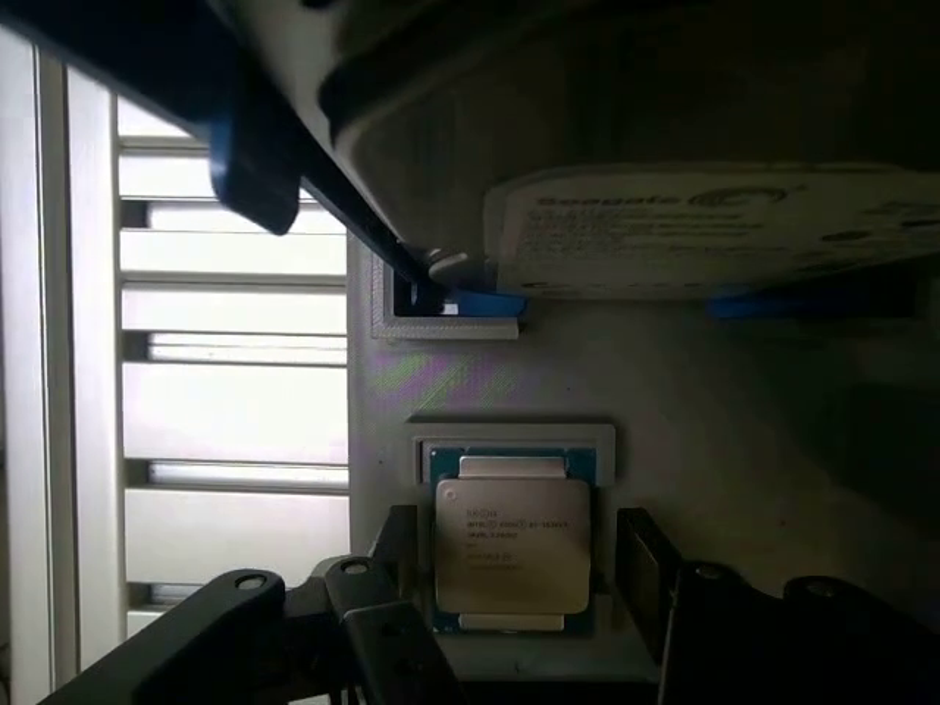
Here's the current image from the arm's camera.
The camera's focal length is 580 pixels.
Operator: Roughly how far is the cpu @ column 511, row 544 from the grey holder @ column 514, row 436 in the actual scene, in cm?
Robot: 2.8 cm
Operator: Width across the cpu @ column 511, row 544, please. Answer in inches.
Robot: 1.7 in
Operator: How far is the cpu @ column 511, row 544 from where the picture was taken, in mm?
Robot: 154 mm
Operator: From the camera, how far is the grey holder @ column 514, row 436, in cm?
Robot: 15.8 cm
